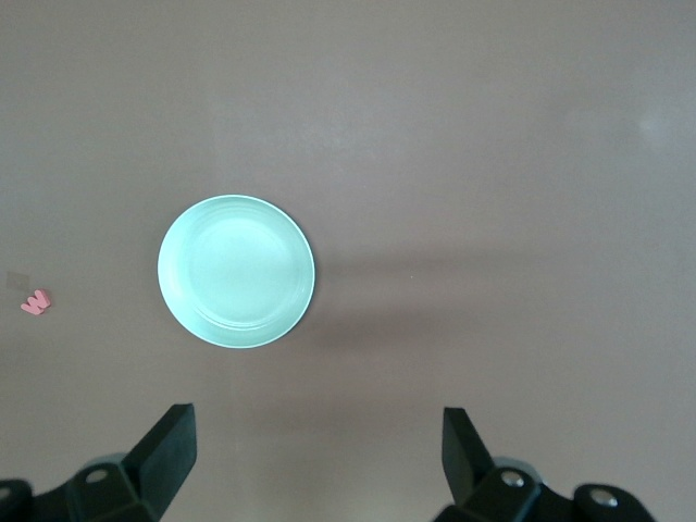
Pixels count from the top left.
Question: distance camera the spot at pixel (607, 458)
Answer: 60 cm

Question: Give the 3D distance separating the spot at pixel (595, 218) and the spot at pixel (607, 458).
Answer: 35 cm

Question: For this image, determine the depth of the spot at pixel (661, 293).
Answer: 56 cm

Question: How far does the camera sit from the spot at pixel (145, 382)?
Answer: 58 cm

